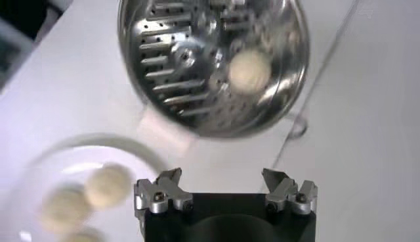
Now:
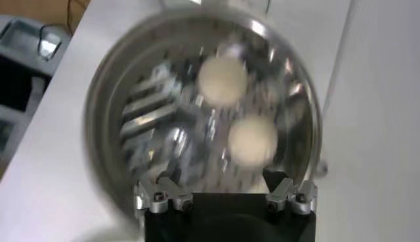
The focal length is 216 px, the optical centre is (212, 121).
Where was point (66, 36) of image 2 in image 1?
out of view
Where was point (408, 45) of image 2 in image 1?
[397, 34]
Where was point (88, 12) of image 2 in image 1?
out of view
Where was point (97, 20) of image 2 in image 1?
out of view
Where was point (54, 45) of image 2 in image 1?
out of view
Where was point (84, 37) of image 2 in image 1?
out of view
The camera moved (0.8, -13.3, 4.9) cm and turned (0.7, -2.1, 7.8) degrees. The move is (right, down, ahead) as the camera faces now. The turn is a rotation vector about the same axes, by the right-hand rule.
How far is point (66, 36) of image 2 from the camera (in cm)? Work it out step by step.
In image 1: out of view, so can't triangulate
Depth by eye ≈ 91.2 cm
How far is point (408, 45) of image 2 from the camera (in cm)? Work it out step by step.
In image 1: (397, 34)
Lens distortion: small
Without the rotation = (397, 34) rotated by (-0.7, 2.1, -7.8) degrees = (396, 9)
Shift in y = 9 - 45 = -36 px
Pixels from centre = 9 - 121 = -112 px
Depth = (focal length × move down - pixels from centre × move ahead) / shift = (216 × (-13.3) - (-112) × 4.9) / (-36) = (-2872.8 - (-548.8)) / (-36) = -2324 / (-36) = 64.6 cm
